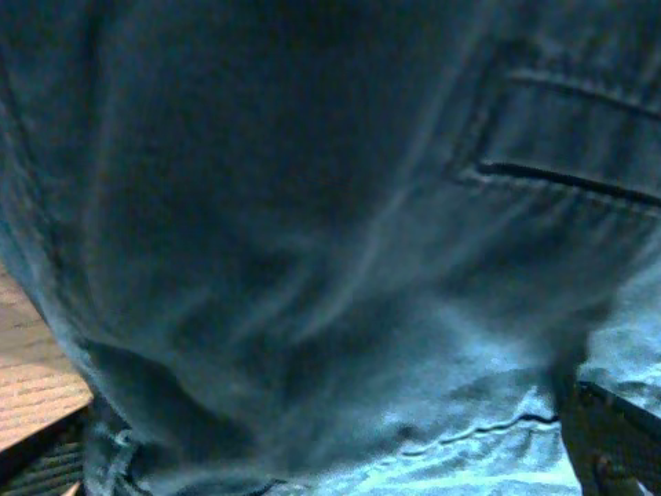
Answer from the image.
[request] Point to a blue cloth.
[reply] [366, 248]
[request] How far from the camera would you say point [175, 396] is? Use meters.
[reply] Approximately 0.094 metres
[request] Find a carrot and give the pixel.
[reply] Not in this picture
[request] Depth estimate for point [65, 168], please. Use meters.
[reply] Approximately 0.073 metres
